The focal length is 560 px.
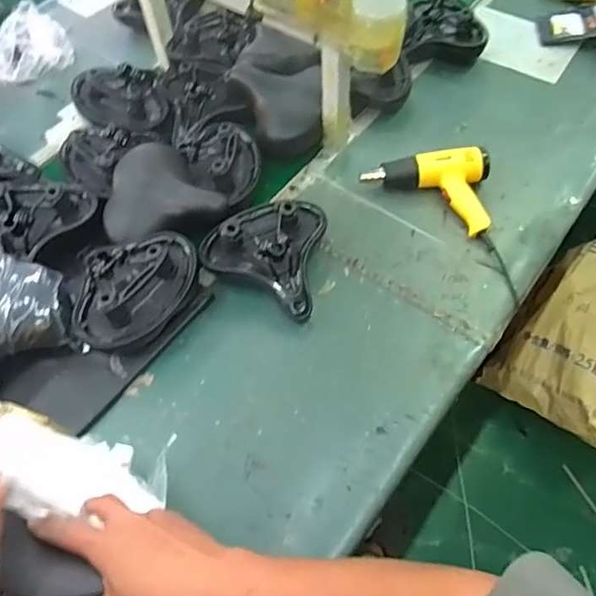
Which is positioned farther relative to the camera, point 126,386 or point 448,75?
point 448,75

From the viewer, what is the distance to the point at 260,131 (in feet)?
4.04

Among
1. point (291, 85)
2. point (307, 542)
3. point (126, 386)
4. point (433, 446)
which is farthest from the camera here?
point (433, 446)

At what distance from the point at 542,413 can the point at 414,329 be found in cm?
72.4

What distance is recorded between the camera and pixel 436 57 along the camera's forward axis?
1437 mm

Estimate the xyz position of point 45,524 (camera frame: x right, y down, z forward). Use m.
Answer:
(-0.222, 0.199, 0.500)

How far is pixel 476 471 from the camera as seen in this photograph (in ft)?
5.55

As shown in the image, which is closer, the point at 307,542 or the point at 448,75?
the point at 307,542

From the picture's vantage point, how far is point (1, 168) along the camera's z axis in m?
1.24

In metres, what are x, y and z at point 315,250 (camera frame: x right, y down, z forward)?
(0.037, -0.099, 1.143)

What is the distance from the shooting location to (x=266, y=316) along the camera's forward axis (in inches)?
42.57

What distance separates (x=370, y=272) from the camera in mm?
1123

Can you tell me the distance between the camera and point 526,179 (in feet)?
4.00

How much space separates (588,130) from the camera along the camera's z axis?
130.2 centimetres

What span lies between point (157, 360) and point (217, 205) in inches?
12.29

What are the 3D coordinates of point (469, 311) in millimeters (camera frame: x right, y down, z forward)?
(329, 25, 1064)

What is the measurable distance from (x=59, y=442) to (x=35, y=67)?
1151mm

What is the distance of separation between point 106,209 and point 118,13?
0.74 metres

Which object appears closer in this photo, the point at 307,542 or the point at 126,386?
the point at 307,542

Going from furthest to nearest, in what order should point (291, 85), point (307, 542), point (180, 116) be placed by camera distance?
1. point (180, 116)
2. point (291, 85)
3. point (307, 542)

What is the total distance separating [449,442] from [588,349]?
0.48 m

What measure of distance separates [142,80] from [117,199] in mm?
422

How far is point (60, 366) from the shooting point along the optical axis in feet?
3.35
